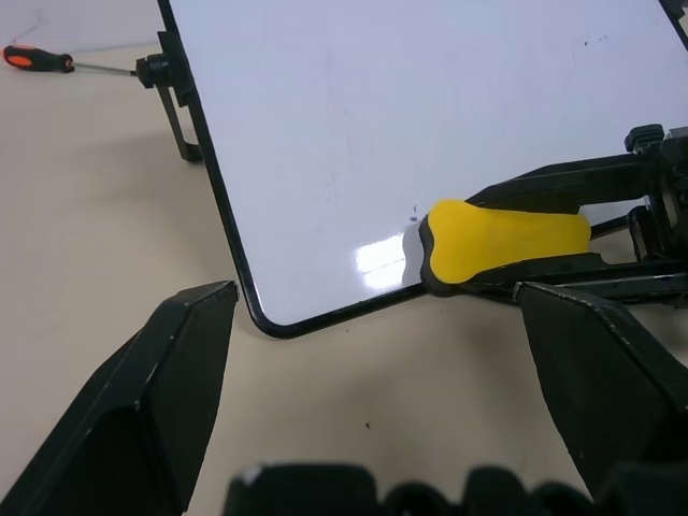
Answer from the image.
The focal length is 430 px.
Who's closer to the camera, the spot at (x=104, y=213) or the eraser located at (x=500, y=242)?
The eraser located at (x=500, y=242)
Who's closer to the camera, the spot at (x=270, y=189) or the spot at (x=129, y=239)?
The spot at (x=270, y=189)
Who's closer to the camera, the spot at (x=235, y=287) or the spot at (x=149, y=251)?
The spot at (x=235, y=287)
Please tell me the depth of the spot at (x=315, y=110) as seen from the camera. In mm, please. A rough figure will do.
188 mm
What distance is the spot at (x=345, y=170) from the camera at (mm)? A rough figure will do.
184 mm
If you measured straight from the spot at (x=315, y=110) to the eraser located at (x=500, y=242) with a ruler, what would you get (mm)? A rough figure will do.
98 mm
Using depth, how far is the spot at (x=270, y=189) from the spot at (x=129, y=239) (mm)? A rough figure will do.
90 mm
